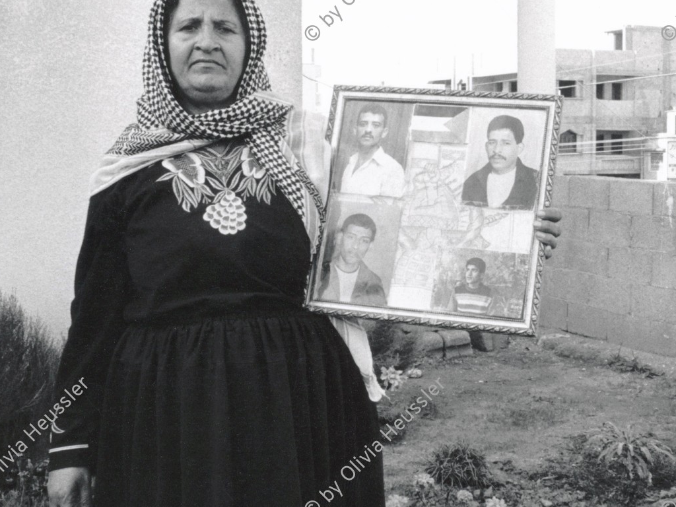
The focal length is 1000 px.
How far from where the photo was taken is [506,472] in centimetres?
527

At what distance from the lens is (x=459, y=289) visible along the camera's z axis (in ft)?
8.06

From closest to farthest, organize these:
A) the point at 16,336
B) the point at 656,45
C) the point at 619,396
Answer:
1. the point at 16,336
2. the point at 619,396
3. the point at 656,45

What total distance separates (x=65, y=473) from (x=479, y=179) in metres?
1.23

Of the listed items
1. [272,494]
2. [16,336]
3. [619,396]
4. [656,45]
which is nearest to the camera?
[272,494]

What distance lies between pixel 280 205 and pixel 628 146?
61.1 meters

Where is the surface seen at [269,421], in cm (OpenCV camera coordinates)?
(-15, 37, 222)

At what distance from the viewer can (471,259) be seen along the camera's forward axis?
2.47m

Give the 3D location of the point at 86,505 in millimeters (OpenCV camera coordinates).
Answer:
(-611, 613, 2493)

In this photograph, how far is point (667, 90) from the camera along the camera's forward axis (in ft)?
208

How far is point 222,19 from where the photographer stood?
92.4 inches

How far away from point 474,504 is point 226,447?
2.49 metres

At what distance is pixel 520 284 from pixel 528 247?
0.31 ft

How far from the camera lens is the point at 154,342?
2.31 m

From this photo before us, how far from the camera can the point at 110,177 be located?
2413 millimetres

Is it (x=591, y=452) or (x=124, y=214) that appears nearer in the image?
(x=124, y=214)

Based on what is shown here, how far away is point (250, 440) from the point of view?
87.2 inches

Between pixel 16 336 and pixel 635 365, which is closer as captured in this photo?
pixel 16 336

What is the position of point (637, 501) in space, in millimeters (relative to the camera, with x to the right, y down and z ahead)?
(1453, 1201, 4856)

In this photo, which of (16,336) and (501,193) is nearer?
(501,193)

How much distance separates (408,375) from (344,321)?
4.45 m

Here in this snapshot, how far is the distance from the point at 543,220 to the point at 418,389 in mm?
4656

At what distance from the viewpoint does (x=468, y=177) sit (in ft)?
8.19
